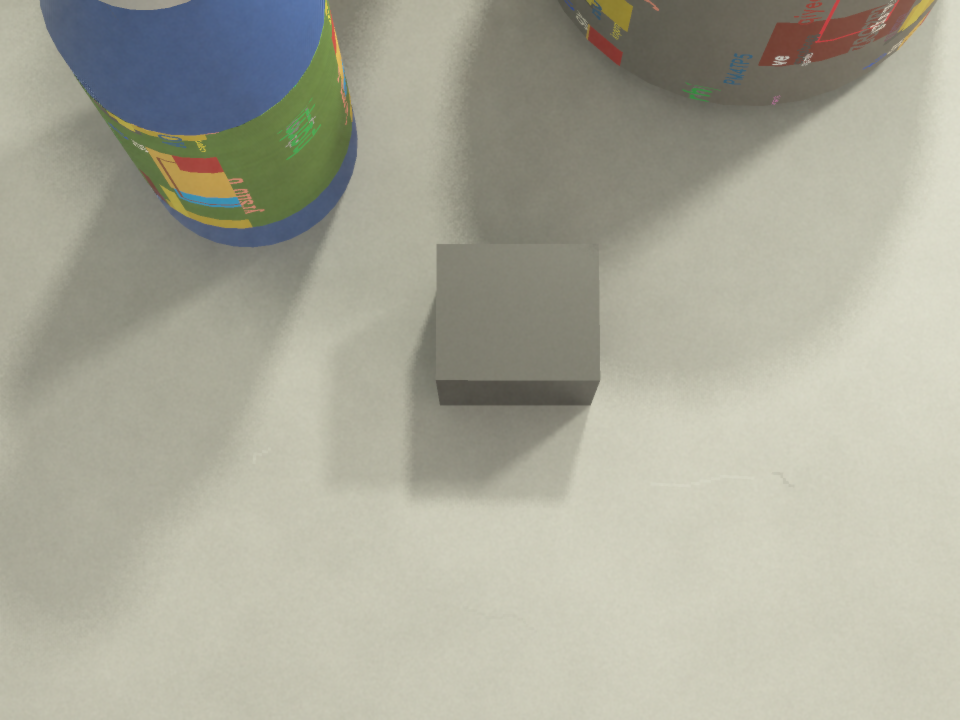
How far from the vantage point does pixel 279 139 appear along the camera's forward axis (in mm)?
288

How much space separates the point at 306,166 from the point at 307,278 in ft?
0.123

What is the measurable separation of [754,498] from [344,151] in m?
0.103

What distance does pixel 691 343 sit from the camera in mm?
340

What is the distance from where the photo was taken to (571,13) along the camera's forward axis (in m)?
0.342

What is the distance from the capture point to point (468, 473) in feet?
1.099

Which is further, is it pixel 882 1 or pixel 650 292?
pixel 650 292

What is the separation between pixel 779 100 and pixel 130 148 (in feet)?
0.420

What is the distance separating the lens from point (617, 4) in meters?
0.318

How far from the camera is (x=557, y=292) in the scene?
1.024ft

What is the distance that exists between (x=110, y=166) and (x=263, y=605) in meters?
0.093

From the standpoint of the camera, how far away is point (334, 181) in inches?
13.11

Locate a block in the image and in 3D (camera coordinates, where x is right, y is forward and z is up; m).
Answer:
(517, 324), at (0.007, 0.311, 0.006)

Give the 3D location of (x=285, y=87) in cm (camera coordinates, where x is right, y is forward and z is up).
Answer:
(-3.1, 27.1, 4.3)

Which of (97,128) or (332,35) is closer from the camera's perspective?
(332,35)

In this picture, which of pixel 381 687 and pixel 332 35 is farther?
pixel 381 687

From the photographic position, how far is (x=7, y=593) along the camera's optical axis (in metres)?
0.331

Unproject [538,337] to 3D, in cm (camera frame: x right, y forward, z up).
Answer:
(1.1, 31.0, 0.4)
